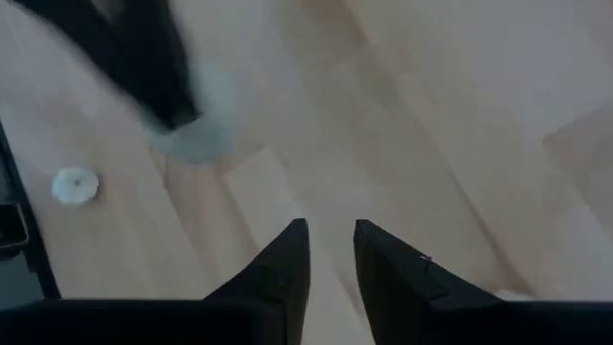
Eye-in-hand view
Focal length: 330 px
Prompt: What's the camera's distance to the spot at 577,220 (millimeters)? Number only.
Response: 170

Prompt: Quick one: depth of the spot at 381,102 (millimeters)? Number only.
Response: 207

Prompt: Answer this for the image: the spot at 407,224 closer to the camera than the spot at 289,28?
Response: Yep

